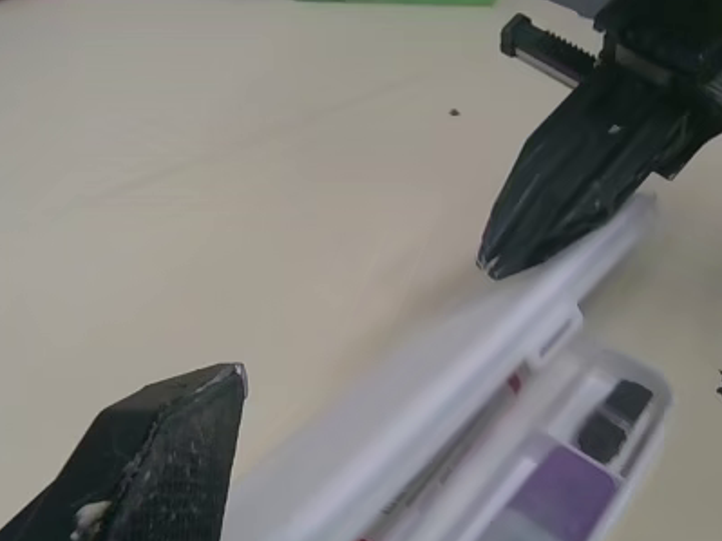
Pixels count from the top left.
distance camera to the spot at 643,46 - 21 cm
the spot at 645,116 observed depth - 21 cm
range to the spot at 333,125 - 44 cm
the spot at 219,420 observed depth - 9 cm
